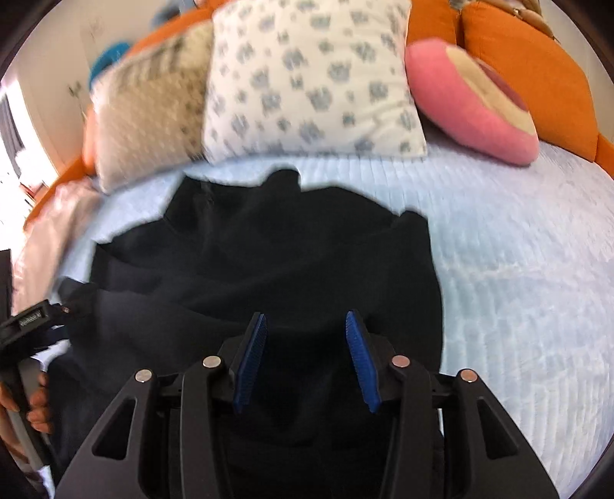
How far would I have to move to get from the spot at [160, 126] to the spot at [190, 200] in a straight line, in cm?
approximately 24.5 cm
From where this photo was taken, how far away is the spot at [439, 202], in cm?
approximately 25.1 cm
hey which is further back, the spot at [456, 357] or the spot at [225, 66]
the spot at [225, 66]
